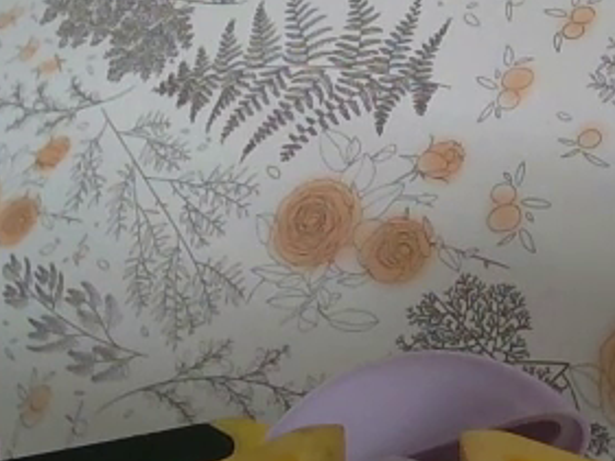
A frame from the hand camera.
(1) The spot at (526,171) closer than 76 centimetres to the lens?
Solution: Yep
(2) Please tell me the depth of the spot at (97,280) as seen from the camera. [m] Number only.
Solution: 0.394
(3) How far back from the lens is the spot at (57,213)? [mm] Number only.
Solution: 428
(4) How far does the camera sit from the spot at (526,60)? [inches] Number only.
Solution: 13.0
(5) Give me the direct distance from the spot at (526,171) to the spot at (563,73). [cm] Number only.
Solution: 4.4
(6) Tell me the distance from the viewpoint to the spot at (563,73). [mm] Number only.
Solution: 318
